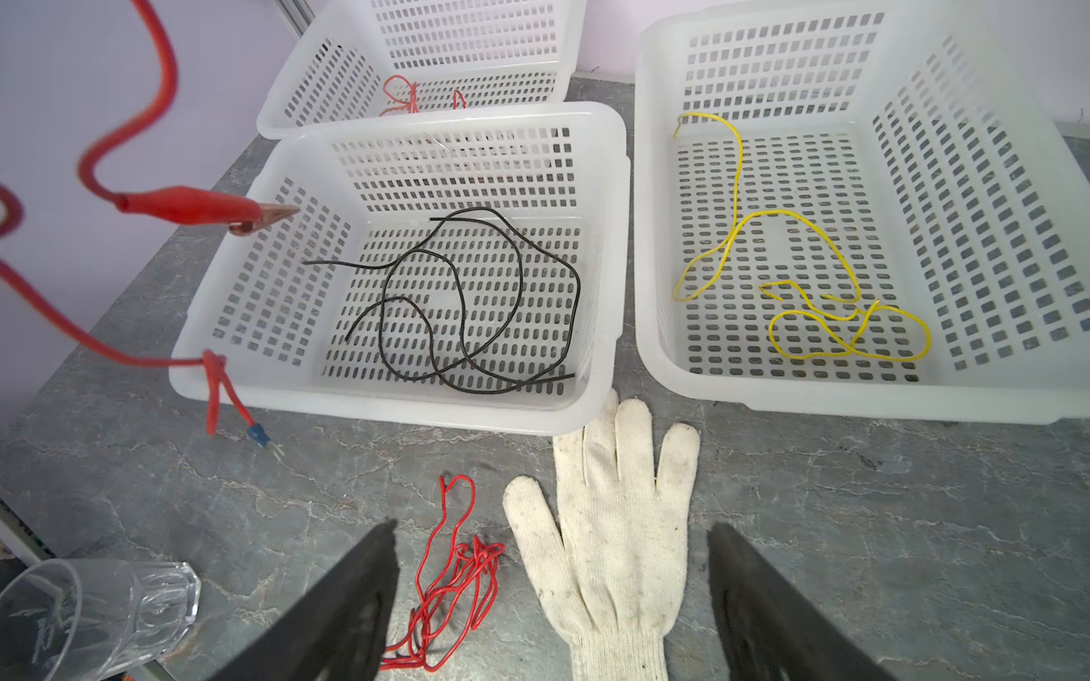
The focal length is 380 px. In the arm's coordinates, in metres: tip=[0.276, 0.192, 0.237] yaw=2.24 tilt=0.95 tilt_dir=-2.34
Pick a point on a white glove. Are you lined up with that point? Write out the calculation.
White glove: at (613, 518)
Where the gripper would land, going straight down: (600, 538)
Offset right in the picture ≈ 0.011 m
Offset up in the picture ≈ 0.012 m
Picture right, in the arm's axes = (cos(yaw), sin(yaw)) = (cos(2.24), sin(2.24)) = (-0.620, 0.784)
Picture up, in the arm's axes = (-sin(yaw), cos(yaw)) = (-0.784, -0.620)
Move = offset right × picture right + offset up × picture up = 0.011 × (-0.620, 0.784) + 0.012 × (-0.784, -0.620) = (-0.016, 0.001) m
Goal = tip + move = (0.276, 0.192) + (-0.016, 0.001) = (0.260, 0.193) m
Length of the move = √((-0.016)² + 0.001²) = 0.016 m
Lined up (within 0.02 m)? 0.016 < 0.02, so yes
